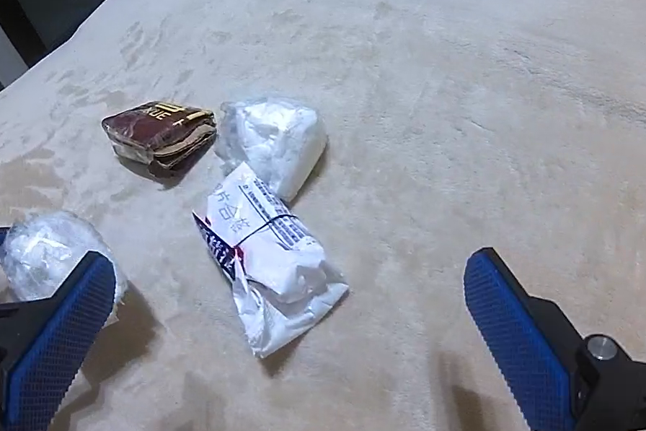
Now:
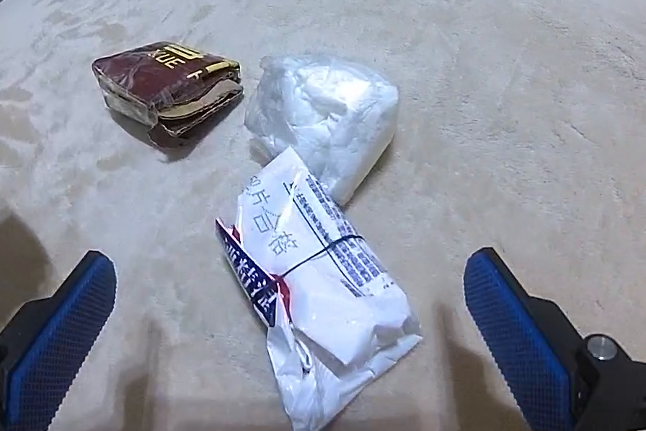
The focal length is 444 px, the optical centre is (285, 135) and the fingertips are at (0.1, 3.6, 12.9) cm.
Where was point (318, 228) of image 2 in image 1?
[262, 211]
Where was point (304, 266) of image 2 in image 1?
[253, 236]
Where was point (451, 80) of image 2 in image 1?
[372, 102]
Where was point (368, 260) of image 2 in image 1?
[296, 228]
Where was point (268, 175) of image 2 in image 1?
[228, 182]
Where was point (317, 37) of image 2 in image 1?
[270, 84]
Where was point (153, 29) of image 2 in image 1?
[147, 92]
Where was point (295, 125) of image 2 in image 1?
[246, 147]
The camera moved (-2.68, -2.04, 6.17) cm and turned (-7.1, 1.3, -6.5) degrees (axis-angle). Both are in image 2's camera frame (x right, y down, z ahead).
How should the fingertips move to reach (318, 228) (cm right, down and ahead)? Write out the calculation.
In image 1: (262, 211)
Lens distortion: small
With the camera's turn undone = (262, 211) rotated by (7.1, -1.3, 6.5) degrees = (247, 152)
Disparity in y = 152 − 228 = -76 px
Pixels from centre = 152 − 135 = 17 px
Depth = (focal length × move down − pixels from centre × move ahead) / disparity = (444 × (-2.04) − 17 × 6.17) / (-76) = (-905.76 − 104.89) / (-76) = -1010.65 / (-76) = 13.3 cm
Right of the camera = (x − centre x) × depth / focal length = (318 − 285) × 13.3 / 444 = 1.0 cm
Down from the camera = (y − centre y) × depth / focal length = (228 − 135) × 13.3 / 444 = 2.8 cm
Offset = (right, down, depth) − fingertips = (1.0, 2.8, 13.3) − (0.1, 3.6, 12.9) = (0.9, -0.8, 0.4) cm
Between the fingers? maybe
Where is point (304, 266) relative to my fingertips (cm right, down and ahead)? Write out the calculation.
In image 1: (253, 236)
Lens distortion: small
With the camera's turn undone = (253, 236) rotated by (7.1, -1.3, 6.5) degrees = (236, 175)
Disparity in y = 175 − 266 = -91 px
Pixels from centre = 175 − 135 = 40 px
Depth = (focal length × move down − pixels from centre × move ahead) / disparity = (444 × (-2.04) − 40 × 6.17) / (-91) = (-905.76 − 246.8) / (-91) = -1152.56 / (-91) = 12.7 cm
Right of the camera = (x − centre x) × depth / focal length = (304 − 285) × 12.7 / 444 = 0.5 cm
Down from the camera = (y − centre y) × depth / focal length = (266 − 135) × 12.7 / 444 = 3.7 cm
Offset = (right, down, depth) − fingertips = (0.5, 3.7, 12.7) − (0.1, 3.6, 12.9) = (0.4, 0.1, -0.2) cm
Between the fingers? yes
